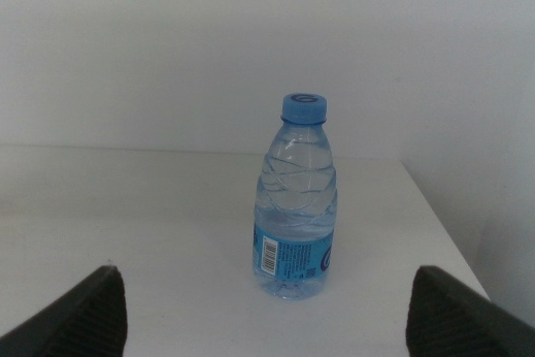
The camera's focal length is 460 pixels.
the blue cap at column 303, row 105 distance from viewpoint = 32.6 cm
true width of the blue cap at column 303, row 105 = 3.1 cm
